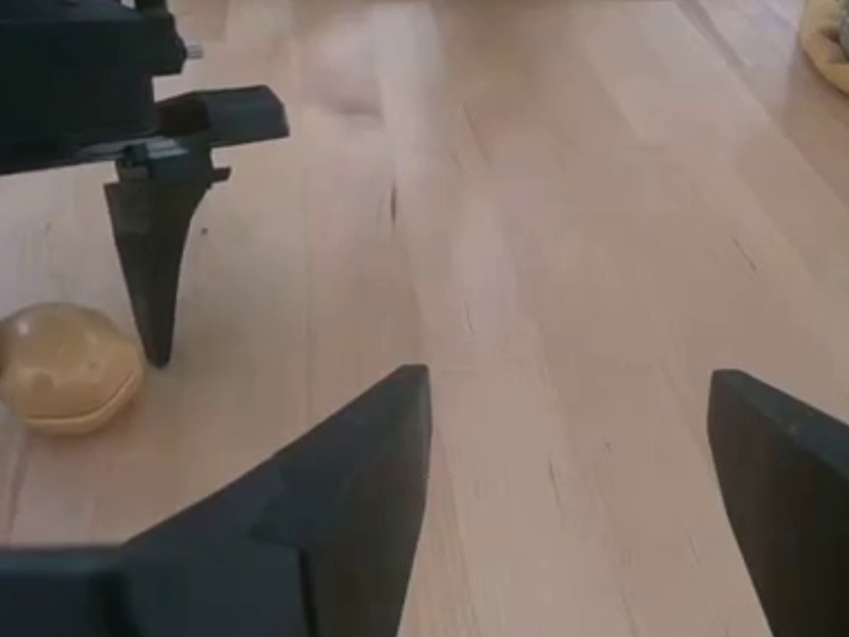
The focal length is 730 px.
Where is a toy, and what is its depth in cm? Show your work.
Pixel: (61, 363)
Edges: (11, 314), (112, 415)
Apparent size = √((112 − 11)² + (415 − 314)²) = 143 px
True size ≈ 4.8 cm
Distance from the camera = focal length × true size ÷ apparent size = 730 × 4.8 ÷ 143 = 24.5 cm
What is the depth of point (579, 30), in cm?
52.4
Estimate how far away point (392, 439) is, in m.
0.08
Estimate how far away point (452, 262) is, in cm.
33.8
